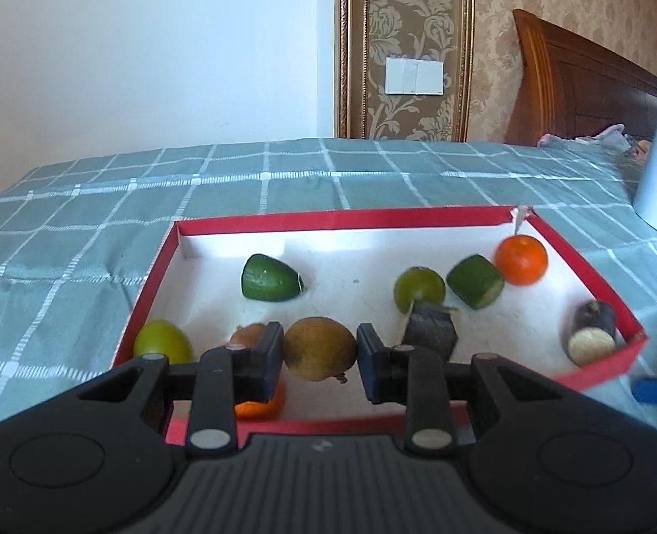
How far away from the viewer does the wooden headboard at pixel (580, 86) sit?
1006 millimeters
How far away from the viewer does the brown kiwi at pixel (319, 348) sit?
137 millimeters
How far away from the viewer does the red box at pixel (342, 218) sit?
308 millimeters
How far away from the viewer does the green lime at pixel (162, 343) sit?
180 millimeters
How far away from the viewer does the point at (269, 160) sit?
520 millimeters
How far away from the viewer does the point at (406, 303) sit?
239 millimeters
